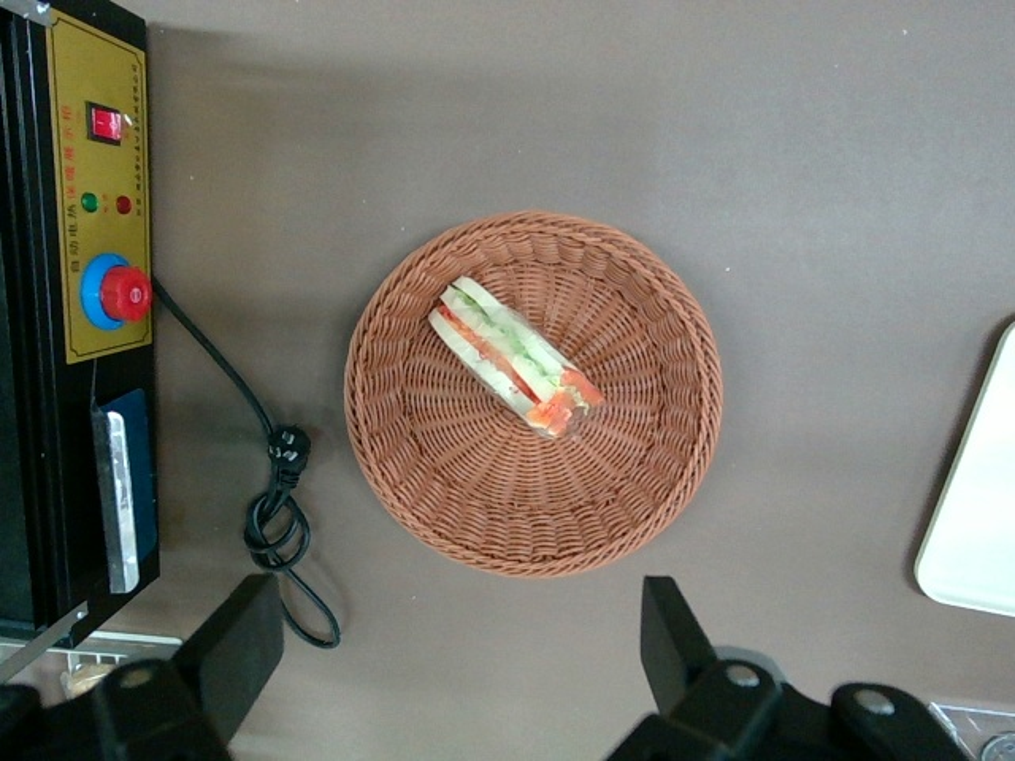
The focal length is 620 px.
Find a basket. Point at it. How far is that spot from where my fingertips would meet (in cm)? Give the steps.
Where the fingertips would meet: pixel (466, 585), depth: about 16.3 cm
Basket: pixel (513, 503), depth: about 54.0 cm
Ahead = object depth - fingertip depth = 54.0 - 16.3 = 37.7 cm
Right of the fingertips: about 1.3 cm
Down from the fingertips: about 4.8 cm
Straight-line distance = sqrt(ahead^2 + right^2 + down^2) = sqrt(37.7^2 + 1.3^2 + 4.8^2) = 38.0 cm
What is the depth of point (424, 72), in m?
0.480
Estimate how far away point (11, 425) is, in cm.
40.3
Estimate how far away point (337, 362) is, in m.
0.537
